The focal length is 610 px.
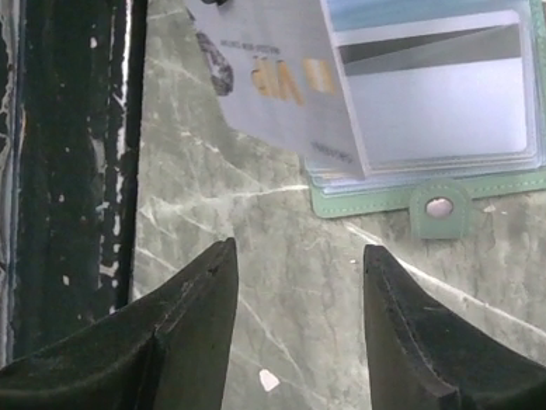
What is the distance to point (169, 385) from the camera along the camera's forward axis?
8.6 cm

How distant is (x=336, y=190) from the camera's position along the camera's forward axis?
25.6 centimetres

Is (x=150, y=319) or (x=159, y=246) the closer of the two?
(x=150, y=319)

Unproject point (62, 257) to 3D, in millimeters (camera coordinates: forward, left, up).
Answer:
(315, 105, -26)

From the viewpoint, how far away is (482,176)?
234 millimetres

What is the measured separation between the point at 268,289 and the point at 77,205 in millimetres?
106

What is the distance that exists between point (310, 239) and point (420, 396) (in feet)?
0.682

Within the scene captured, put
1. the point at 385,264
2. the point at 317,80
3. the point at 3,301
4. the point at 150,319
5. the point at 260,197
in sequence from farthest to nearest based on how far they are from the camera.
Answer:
the point at 3,301 > the point at 260,197 > the point at 317,80 > the point at 385,264 > the point at 150,319

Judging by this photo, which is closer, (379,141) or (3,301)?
(379,141)

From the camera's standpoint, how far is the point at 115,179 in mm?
300

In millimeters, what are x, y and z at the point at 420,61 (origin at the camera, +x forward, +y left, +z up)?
(234, -58, 57)

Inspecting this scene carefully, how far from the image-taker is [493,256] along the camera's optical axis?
0.242 meters

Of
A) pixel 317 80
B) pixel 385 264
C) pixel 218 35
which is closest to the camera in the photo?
pixel 385 264

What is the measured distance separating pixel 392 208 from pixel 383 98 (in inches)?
1.77

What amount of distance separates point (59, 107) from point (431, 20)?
0.185 meters

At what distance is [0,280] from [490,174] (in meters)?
0.247

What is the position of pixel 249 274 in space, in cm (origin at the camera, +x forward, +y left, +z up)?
(28.1, 1.0, -3.1)

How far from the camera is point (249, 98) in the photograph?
7.32 inches

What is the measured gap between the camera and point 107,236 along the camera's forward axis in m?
0.304

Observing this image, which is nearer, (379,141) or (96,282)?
(379,141)

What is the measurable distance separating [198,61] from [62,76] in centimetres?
7.4

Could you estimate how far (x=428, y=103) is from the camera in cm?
23.4

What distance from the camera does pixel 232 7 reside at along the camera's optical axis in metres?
0.169
